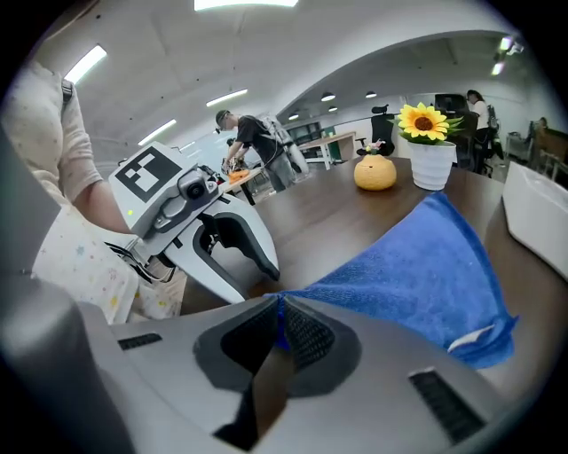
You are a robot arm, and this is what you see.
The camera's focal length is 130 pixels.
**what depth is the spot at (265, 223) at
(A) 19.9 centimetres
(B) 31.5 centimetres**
(B) 31.5 centimetres

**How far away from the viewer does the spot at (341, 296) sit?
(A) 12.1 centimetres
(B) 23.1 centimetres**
(A) 12.1 centimetres

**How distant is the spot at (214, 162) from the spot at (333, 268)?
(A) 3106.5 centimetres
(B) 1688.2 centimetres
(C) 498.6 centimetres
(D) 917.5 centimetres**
(C) 498.6 centimetres

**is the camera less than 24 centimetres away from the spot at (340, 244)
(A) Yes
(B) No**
(A) Yes

